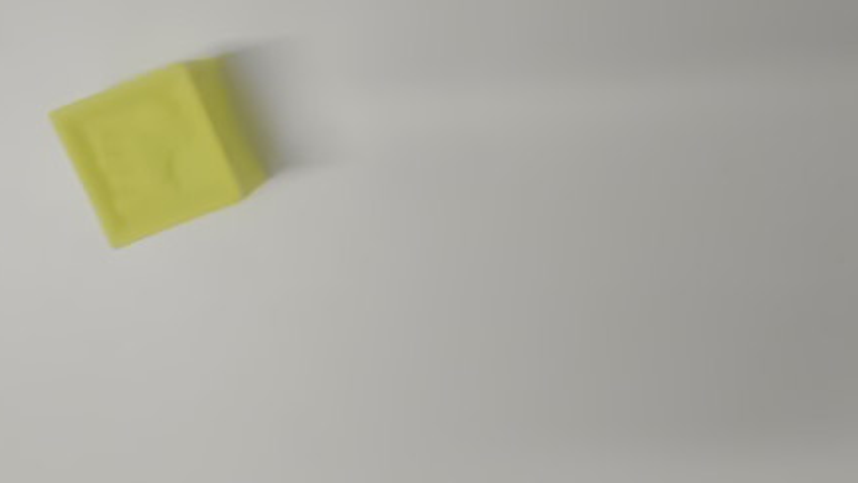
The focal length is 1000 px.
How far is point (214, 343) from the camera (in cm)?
43.8
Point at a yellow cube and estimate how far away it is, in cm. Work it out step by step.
Position in the image: (163, 155)
Edges: (82, 180), (243, 118)
Apparent span = sqrt((243 - 82)^2 + (180 - 118)^2) = 173 px
Real span ≈ 6.6 cm
Depth = focal length * real span / apparent span = 1000 * 6.6 / 173 = 38.2 cm
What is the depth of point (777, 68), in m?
0.40
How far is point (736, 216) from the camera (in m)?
0.42
